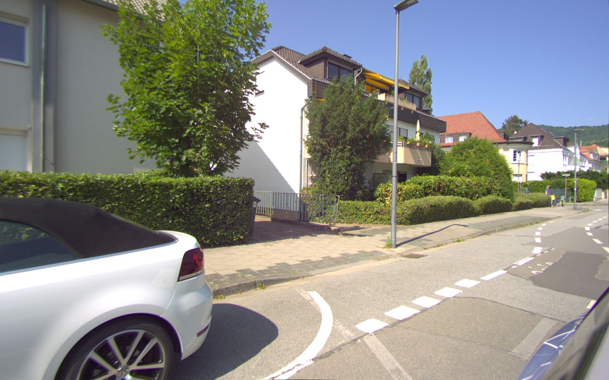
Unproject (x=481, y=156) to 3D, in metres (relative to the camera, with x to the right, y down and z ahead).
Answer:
(11.30, -1.79, 19.61)

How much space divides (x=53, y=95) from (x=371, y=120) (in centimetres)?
1110

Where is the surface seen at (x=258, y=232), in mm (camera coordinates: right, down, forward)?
(-1167, 1250, 8896)

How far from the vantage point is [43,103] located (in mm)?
8672

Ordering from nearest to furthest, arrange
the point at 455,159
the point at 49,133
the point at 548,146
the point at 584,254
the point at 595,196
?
1. the point at 584,254
2. the point at 49,133
3. the point at 455,159
4. the point at 595,196
5. the point at 548,146

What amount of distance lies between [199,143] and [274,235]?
9.76ft

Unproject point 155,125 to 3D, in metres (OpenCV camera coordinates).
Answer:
(-3.39, -1.36, 7.35)

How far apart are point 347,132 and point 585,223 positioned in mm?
10889

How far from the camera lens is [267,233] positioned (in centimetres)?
867

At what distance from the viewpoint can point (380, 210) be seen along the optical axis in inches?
494

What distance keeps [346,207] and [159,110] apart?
28.8ft

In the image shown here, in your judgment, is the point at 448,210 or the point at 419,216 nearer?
the point at 419,216

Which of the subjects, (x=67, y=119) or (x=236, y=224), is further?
(x=67, y=119)

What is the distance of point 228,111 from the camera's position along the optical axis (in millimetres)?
7324

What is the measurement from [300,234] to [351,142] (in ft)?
19.7

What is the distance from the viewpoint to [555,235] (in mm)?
9819

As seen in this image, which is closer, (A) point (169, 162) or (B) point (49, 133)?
(A) point (169, 162)

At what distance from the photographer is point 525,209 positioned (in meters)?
19.8

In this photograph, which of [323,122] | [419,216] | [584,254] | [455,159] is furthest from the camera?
[455,159]

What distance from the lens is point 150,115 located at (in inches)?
291

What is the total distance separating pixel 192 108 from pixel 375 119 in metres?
8.77

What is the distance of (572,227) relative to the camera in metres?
12.0

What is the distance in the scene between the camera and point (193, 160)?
295 inches
